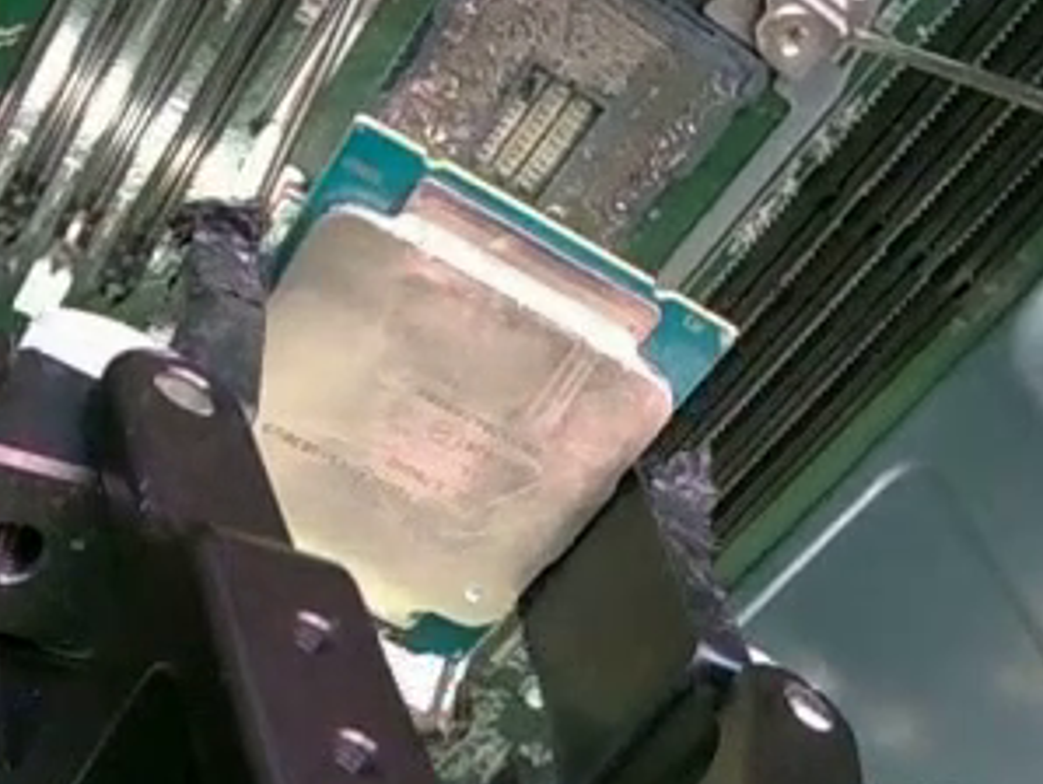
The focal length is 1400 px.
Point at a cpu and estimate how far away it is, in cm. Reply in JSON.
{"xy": [467, 383], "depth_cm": 14.1}
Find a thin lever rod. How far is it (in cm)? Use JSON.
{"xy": [1020, 99], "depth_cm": 21.8}
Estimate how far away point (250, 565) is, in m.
0.09
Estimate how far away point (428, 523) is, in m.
0.15
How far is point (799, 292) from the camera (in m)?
0.24
